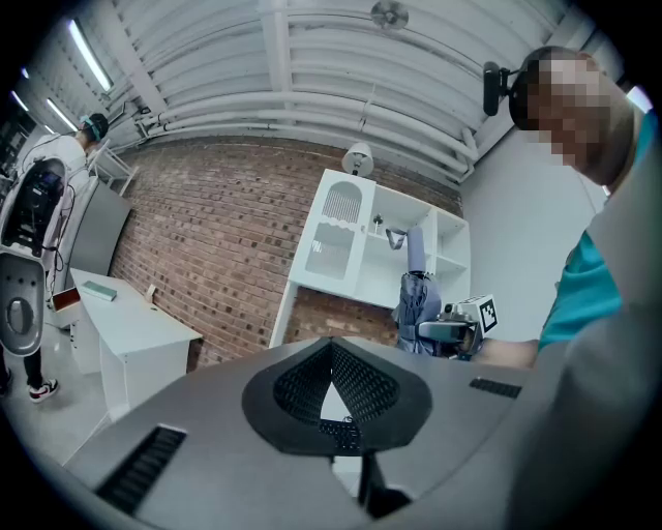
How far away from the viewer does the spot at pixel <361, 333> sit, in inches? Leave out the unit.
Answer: 36.7
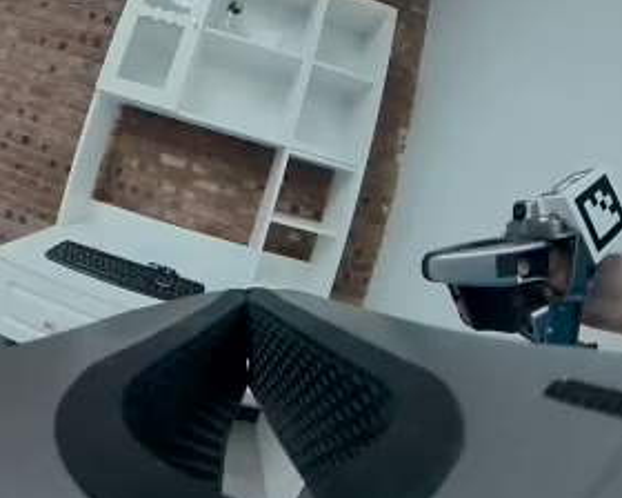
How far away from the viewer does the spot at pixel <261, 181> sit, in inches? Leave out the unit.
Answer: 55.7
